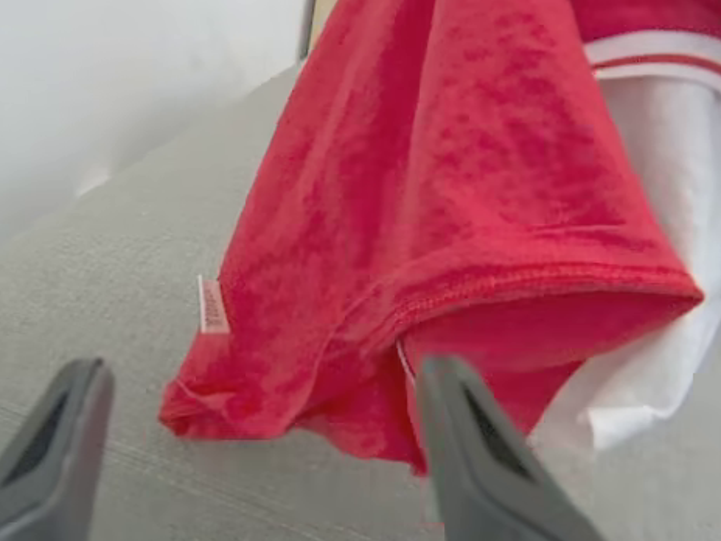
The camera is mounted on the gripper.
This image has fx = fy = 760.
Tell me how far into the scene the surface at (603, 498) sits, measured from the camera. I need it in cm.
41.2
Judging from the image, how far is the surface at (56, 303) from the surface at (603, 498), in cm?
34.7
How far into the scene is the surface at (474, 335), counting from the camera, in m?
0.232
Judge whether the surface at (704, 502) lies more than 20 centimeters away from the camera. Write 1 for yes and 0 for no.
1
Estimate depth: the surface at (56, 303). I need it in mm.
479
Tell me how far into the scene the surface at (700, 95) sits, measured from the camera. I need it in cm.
24.8
